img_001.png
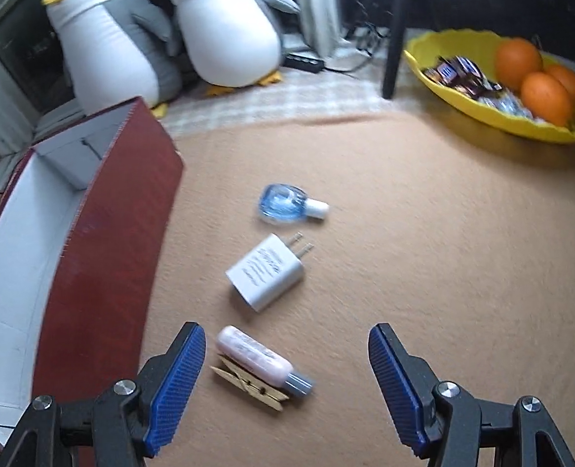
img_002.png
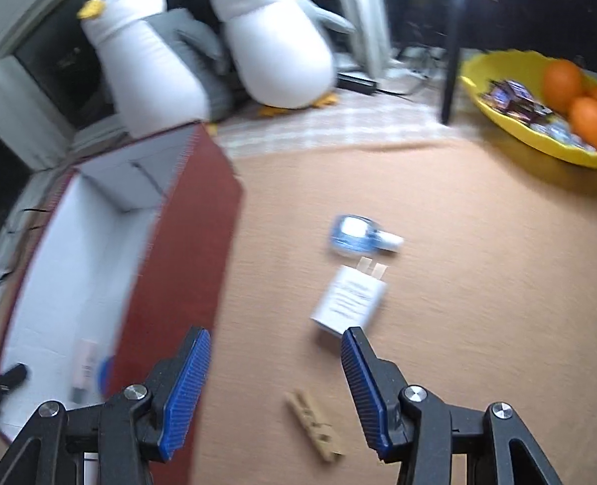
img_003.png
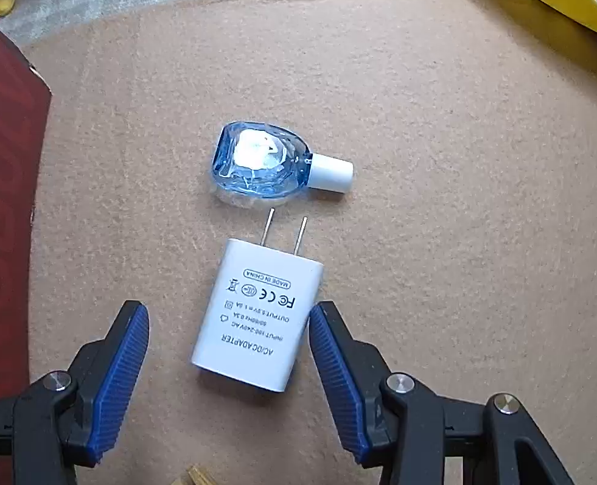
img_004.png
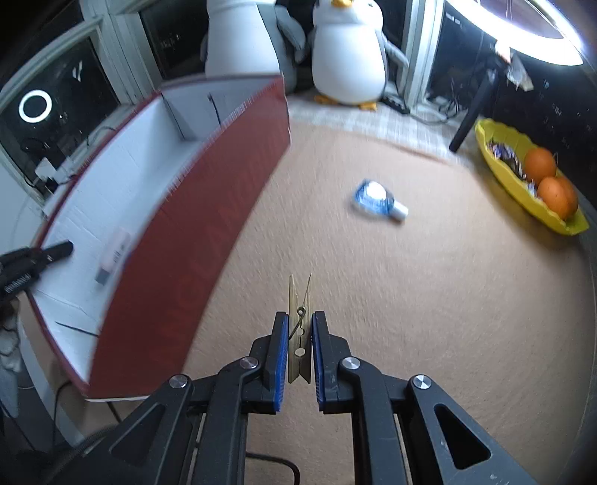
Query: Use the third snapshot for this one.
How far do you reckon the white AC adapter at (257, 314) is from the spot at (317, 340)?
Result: 2.3 centimetres.
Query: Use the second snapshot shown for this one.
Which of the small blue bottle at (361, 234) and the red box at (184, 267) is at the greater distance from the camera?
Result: The small blue bottle.
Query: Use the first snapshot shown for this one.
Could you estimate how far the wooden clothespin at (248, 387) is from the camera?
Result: 18.4 centimetres.
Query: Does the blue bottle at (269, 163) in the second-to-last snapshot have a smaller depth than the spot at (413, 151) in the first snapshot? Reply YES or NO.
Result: YES.
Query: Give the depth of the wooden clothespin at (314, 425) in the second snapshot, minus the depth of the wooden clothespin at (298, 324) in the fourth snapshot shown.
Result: 7.1 centimetres.
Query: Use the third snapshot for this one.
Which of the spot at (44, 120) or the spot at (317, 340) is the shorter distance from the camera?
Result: The spot at (317, 340).
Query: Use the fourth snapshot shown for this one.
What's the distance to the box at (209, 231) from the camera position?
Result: 16.7 centimetres.
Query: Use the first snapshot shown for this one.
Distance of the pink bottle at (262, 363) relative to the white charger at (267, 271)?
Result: 6.4 centimetres.
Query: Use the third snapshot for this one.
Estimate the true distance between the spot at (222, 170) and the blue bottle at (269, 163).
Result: 1.9 centimetres.
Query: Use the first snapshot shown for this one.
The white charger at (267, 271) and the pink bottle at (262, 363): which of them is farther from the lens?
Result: The white charger.
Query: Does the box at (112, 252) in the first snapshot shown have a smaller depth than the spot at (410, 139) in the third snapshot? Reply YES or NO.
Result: NO.
